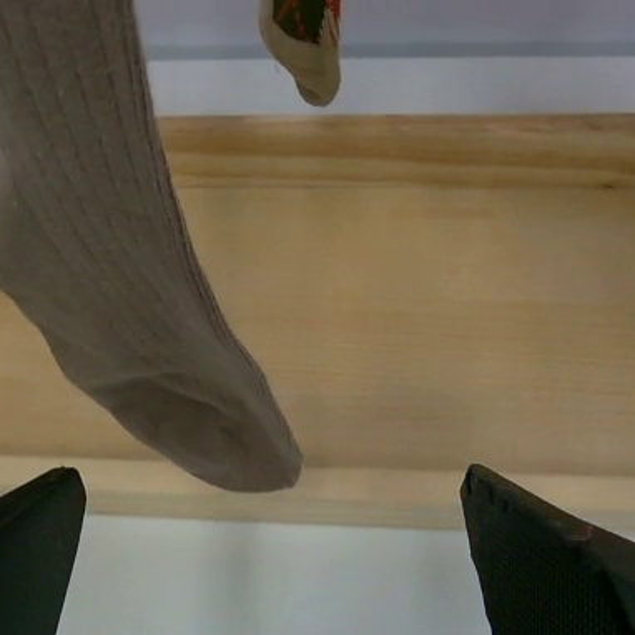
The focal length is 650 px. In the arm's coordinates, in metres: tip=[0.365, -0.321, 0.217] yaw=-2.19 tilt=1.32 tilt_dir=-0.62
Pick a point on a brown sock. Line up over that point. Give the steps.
Brown sock: at (298, 29)
Going straight down, the gripper lands at: (280, 607)
Gap right in the picture ≈ 0.012 m
Gap up in the picture ≈ 0.181 m
Picture right, in the arm's axes = (cos(yaw), sin(yaw)) = (cos(-2.19), sin(-2.19)) = (-0.580, -0.814)
Picture up, in the arm's axes = (-sin(yaw), cos(yaw)) = (0.814, -0.580)
Move = gap right × picture right + gap up × picture up = 0.012 × (-0.580, -0.814) + 0.181 × (0.814, -0.580) = (0.140, -0.115) m
New position = tip + move = (0.365, -0.321) + (0.140, -0.115) = (0.505, -0.436) m
Length of the move = √(0.140² + (-0.115)²) = 0.181 m
Lined up before moving (within 0.02 m)? 0.181 ≥ 0.02, so no
